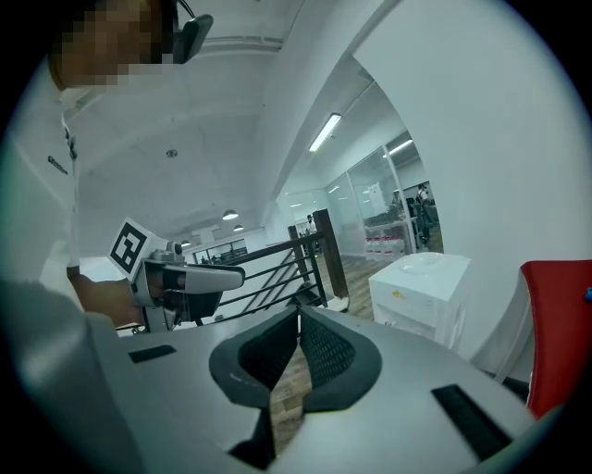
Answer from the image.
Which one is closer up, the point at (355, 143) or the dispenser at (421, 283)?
That's the dispenser at (421, 283).
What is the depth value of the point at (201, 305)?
Estimated at 17.9 centimetres.
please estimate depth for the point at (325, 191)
Estimated at 440.7 centimetres.
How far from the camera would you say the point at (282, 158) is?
That's 194.1 centimetres.
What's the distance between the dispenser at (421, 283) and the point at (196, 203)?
About 560.8 centimetres.
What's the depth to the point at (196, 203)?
It's 412.0 centimetres away.
